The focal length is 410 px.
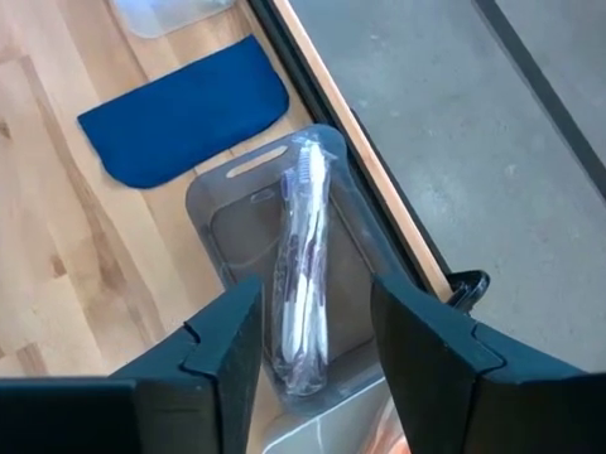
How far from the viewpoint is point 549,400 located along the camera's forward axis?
1.93 inches

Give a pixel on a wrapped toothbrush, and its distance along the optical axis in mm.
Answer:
[302,254], 339 mm

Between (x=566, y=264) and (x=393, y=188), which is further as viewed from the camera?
(x=566, y=264)

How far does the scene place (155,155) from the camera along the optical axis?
39.1 centimetres

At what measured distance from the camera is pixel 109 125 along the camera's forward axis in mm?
391

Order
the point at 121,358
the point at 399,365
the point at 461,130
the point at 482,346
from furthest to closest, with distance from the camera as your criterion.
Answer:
the point at 461,130
the point at 121,358
the point at 399,365
the point at 482,346

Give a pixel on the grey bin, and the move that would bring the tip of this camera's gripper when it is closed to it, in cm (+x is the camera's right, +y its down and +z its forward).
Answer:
(232,227), offset (-7.2, -1.7, 27.5)

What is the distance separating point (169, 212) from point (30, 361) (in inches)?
6.80

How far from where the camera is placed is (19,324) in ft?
1.135

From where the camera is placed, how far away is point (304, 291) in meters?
0.328

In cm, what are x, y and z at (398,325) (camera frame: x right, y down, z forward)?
(2.0, 2.1, 9.0)

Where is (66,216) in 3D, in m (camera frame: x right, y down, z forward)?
(-0.218, -0.010, 0.370)

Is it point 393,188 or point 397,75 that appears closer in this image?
point 393,188

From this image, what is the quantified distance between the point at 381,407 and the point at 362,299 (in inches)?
3.70

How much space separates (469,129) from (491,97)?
6.24 inches

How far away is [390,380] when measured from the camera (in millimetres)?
95

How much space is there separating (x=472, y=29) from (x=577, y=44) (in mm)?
409

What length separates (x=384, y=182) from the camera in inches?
16.16

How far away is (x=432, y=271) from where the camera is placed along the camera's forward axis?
0.397 metres
